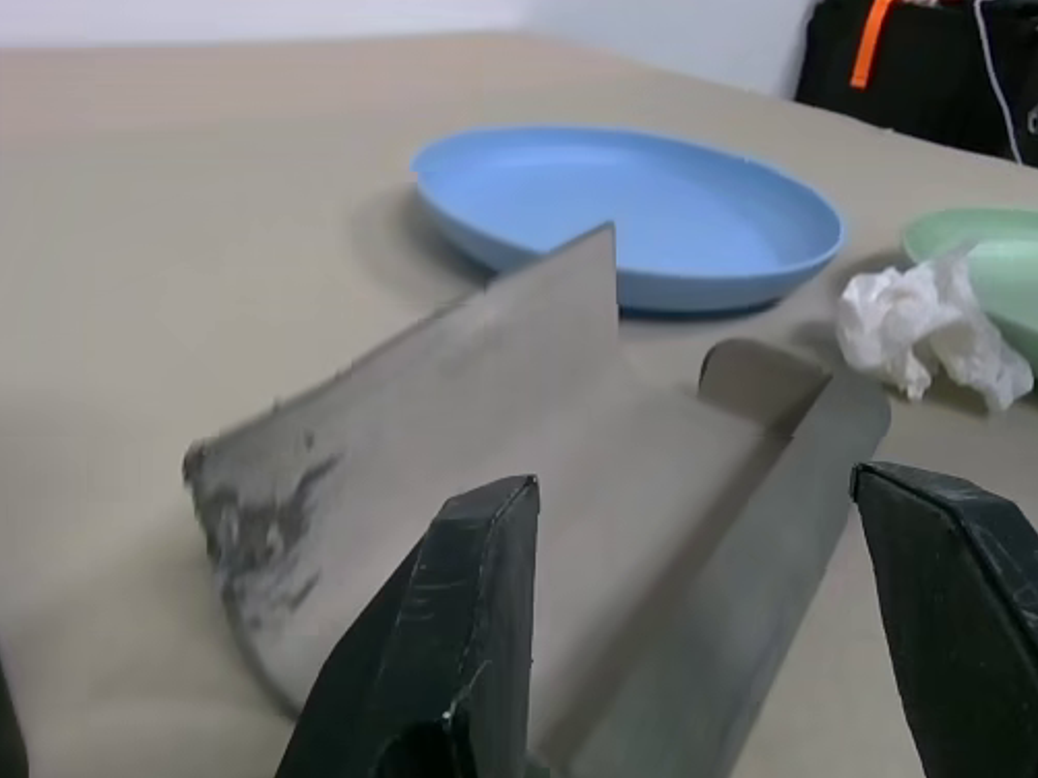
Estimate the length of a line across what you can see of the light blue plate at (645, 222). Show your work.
Real size ~ 17.7 cm
Edges: (414, 168), (825, 264)
Size in the image = sqrt((825 - 414)**2 + (264 - 168)**2) = 422 px
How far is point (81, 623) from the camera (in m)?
0.155
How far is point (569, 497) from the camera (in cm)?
20.7
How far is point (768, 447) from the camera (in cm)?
24.1
